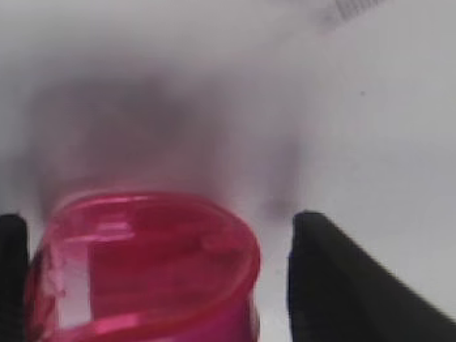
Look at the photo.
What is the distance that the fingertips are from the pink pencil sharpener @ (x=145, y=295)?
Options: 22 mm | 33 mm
22 mm
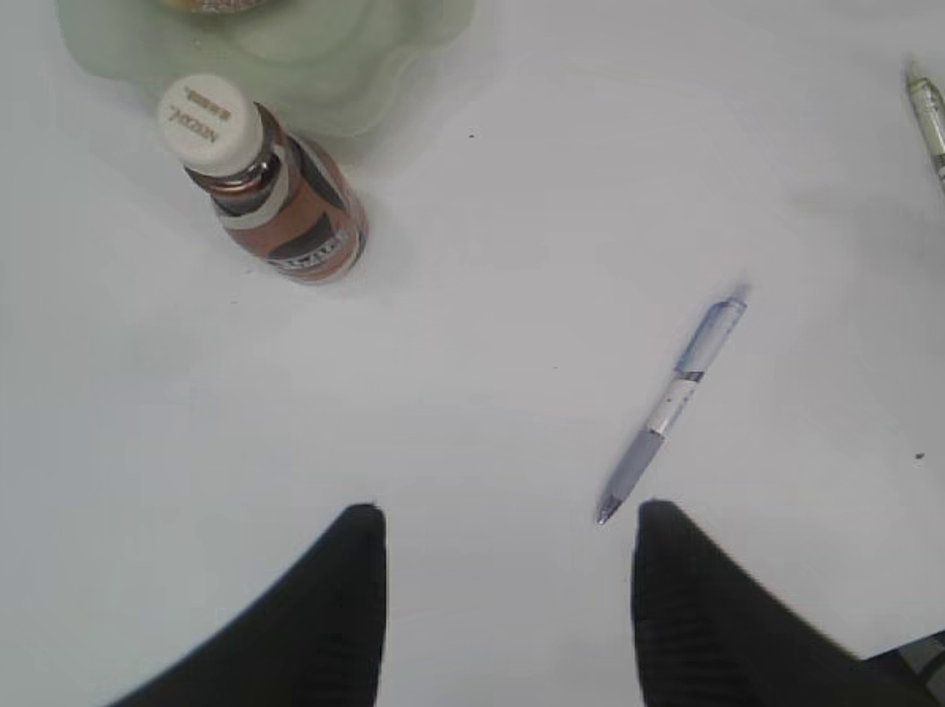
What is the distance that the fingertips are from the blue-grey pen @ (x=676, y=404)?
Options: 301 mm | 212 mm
301 mm
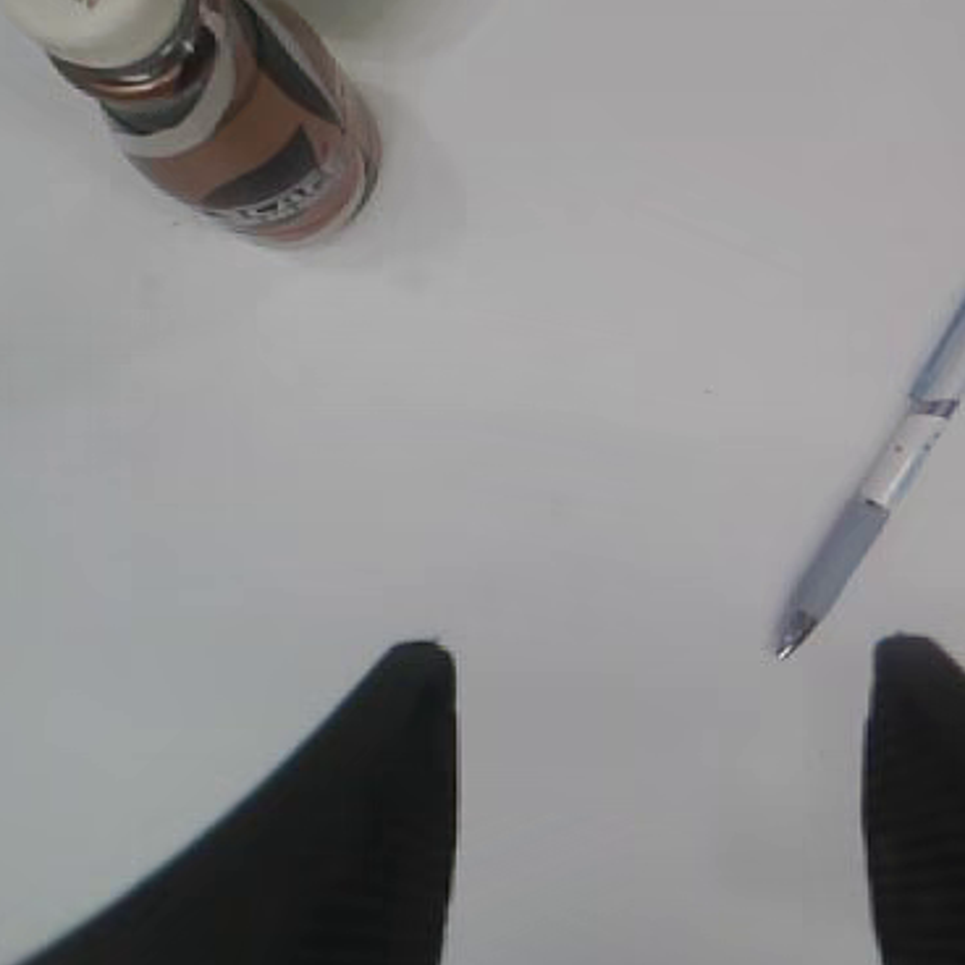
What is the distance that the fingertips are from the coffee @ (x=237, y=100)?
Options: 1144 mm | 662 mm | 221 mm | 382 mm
221 mm
